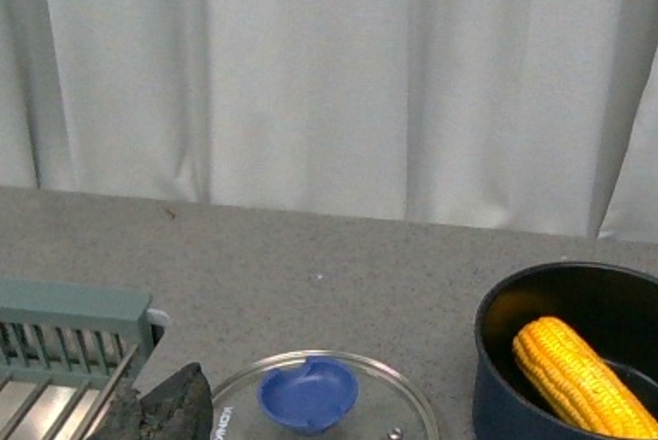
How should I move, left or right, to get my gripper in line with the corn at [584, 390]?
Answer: right
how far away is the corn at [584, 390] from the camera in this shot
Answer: ~43.5 centimeters
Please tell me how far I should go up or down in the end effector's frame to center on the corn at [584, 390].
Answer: down: 21.9 centimeters
